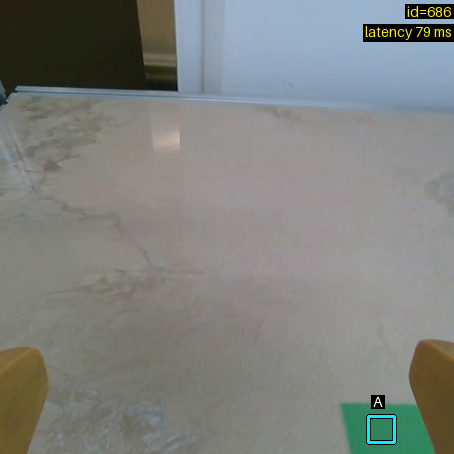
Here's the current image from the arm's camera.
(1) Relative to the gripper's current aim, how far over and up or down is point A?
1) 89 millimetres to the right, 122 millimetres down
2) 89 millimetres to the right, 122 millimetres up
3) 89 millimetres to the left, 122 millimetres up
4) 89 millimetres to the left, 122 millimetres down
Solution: 1
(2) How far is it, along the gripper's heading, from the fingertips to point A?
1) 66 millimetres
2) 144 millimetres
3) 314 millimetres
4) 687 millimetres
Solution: 1
